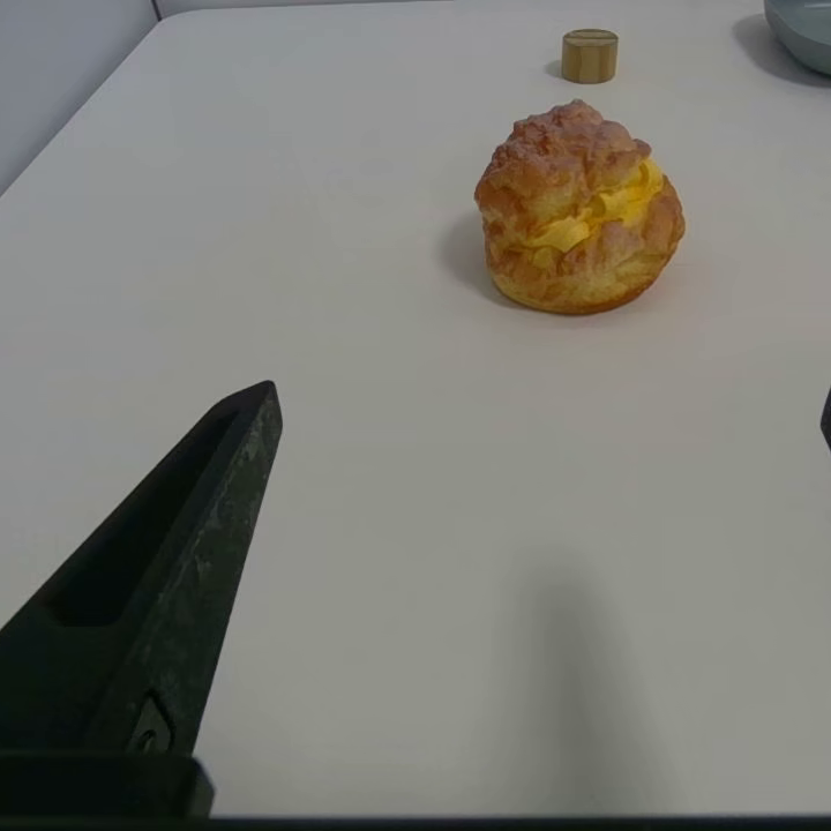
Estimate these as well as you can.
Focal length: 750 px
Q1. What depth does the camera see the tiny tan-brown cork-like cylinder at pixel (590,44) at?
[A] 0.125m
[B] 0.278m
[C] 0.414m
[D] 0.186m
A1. C

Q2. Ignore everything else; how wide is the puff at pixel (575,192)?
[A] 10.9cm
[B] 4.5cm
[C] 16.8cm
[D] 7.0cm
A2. D

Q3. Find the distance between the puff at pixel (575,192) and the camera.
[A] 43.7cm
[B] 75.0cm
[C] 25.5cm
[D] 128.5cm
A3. C

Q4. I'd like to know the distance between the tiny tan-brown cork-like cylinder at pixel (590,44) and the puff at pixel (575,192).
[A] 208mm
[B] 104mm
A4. A

